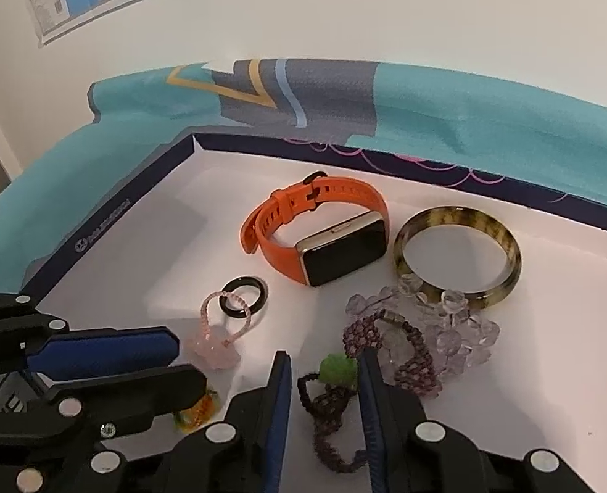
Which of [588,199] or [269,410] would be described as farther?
[588,199]

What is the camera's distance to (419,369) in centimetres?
12.7

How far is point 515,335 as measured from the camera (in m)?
0.134

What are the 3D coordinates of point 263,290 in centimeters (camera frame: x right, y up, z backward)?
(-1.8, -2.0, -17.1)

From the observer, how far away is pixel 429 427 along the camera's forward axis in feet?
0.237

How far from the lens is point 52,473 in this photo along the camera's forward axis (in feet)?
0.212

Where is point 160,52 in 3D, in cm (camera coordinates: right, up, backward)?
(-17.0, 23.1, -38.3)

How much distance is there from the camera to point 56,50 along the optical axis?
19.36 inches

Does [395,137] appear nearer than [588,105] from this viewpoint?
No

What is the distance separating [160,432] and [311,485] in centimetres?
6.8

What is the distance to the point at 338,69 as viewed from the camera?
28.1 cm

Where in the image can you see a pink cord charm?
[216, 348]

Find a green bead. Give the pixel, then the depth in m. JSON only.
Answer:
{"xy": [336, 370], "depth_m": 0.131}

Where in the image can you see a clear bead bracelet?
(450, 324)

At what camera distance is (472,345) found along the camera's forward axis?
130mm

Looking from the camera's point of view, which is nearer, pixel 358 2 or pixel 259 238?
pixel 259 238

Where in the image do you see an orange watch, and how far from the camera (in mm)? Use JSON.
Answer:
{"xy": [321, 237], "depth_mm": 162}

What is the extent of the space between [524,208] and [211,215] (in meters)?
0.169

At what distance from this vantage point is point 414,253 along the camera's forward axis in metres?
0.176

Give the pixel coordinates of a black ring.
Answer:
(243, 293)

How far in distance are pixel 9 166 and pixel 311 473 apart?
58.78 inches

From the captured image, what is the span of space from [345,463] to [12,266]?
11.69 inches

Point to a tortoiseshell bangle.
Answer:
[462,256]
